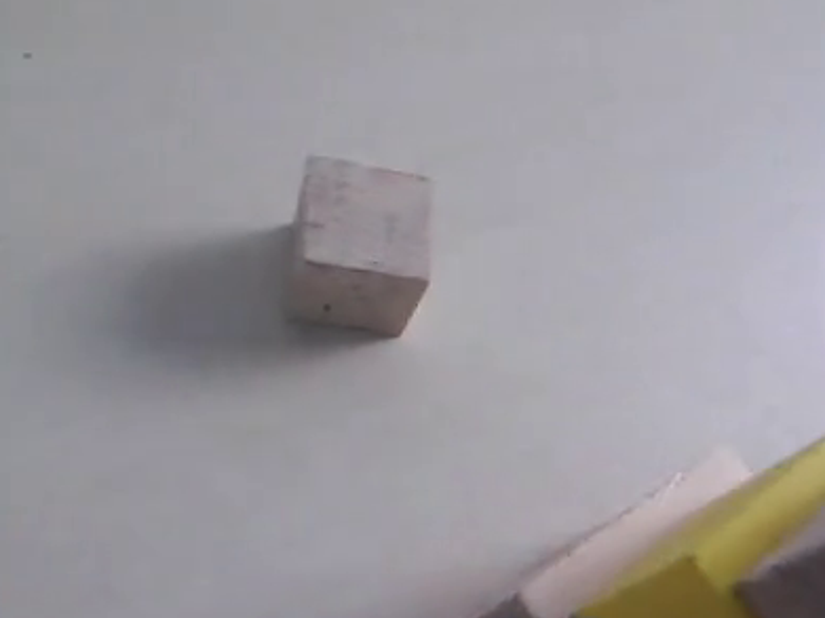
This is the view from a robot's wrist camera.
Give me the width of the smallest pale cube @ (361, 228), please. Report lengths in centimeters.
approximately 4.1 centimeters
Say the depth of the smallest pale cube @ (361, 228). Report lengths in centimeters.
approximately 32.0 centimeters
